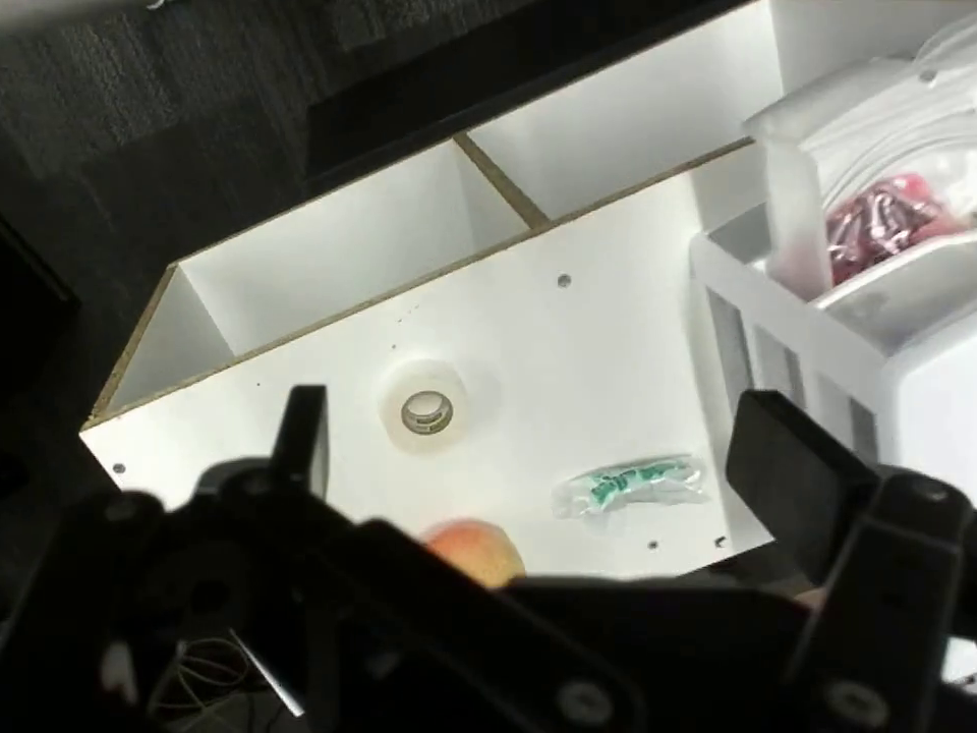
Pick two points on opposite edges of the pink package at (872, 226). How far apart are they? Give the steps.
Physical size ≈ 5.5 cm
Edge pixels: (829, 245), (934, 199)
Size in the image = √((934 - 829)² + (245 - 199)²) = 115 px
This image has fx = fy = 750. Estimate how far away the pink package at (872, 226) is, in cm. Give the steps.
Depth = focal length × physical size / size in the image = 750 × 5.5 / 115 = 35.9 cm
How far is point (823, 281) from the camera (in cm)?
33.8
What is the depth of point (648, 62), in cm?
67.4
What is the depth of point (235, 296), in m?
0.74
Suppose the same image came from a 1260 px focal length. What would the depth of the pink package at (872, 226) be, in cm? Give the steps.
Depth = focal length × physical size / size in the image = 1260 × 5.5 / 115 = 60.3 cm
